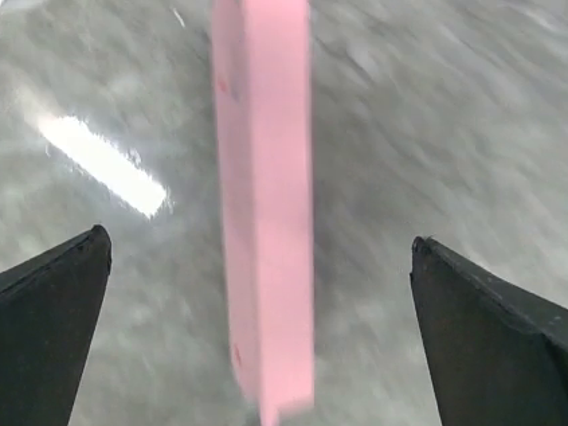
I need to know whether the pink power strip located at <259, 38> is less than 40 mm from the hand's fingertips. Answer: No.
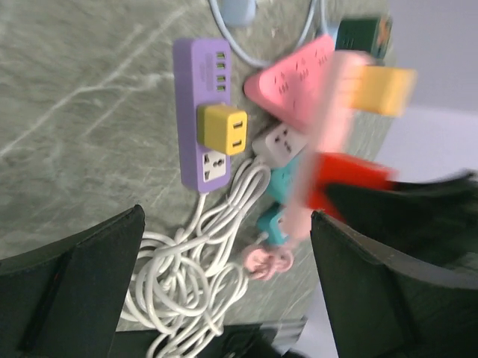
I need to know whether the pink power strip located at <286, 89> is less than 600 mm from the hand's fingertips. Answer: Yes.
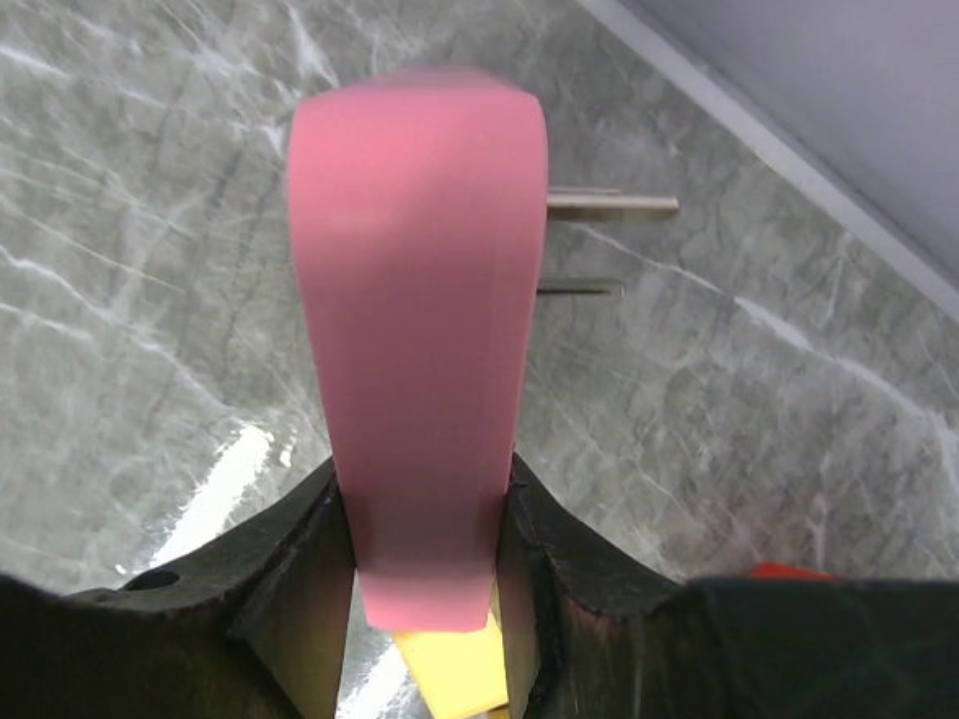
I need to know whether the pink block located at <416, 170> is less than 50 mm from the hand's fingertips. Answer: No.
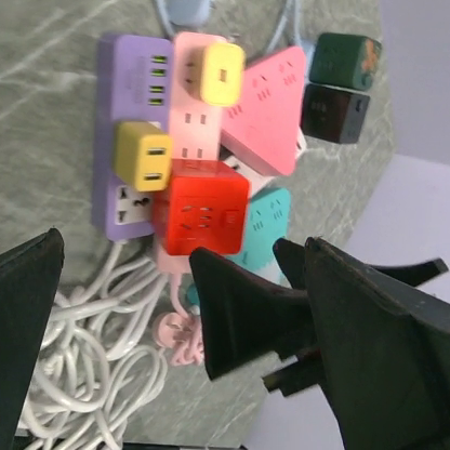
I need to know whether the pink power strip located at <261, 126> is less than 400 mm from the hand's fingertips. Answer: Yes.
